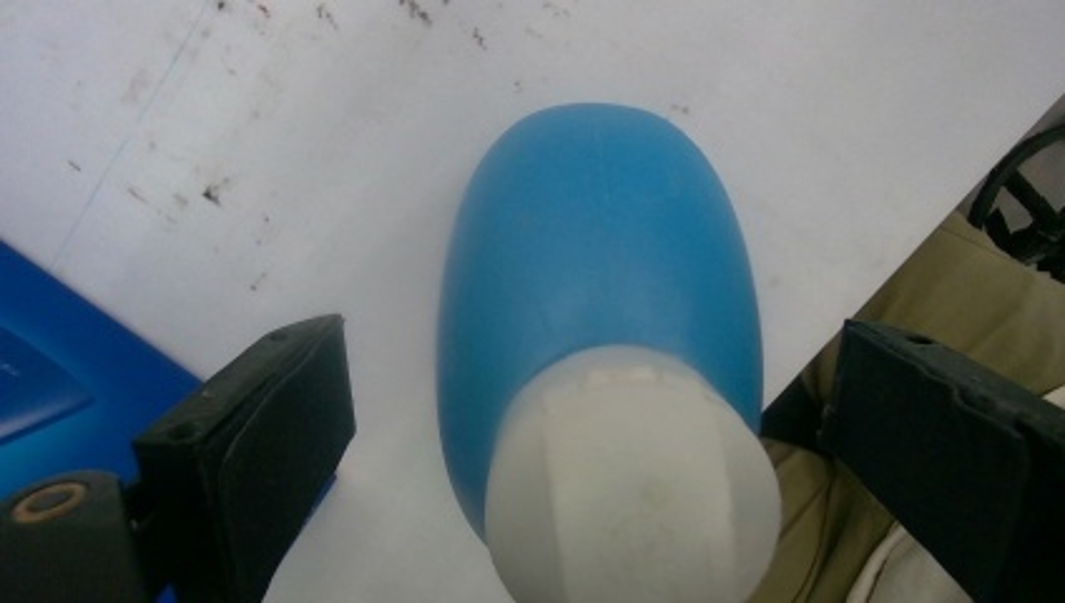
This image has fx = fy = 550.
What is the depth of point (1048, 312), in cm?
36.1
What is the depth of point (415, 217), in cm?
23.6
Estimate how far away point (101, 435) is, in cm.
19.4
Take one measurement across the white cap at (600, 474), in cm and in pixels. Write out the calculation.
True span ≈ 2.6 cm
Edge pixels: (491, 474), (772, 474)
Apparent span = 772 - 491 = 281 px
